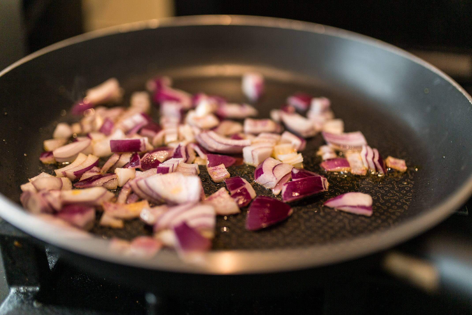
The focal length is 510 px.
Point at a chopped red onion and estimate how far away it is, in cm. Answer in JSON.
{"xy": [169, 188], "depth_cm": 22.4}
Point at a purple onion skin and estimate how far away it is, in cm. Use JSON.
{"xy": [303, 188], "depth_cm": 23.6}
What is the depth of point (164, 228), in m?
0.205
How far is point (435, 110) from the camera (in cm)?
28.1
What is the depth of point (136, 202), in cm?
22.8
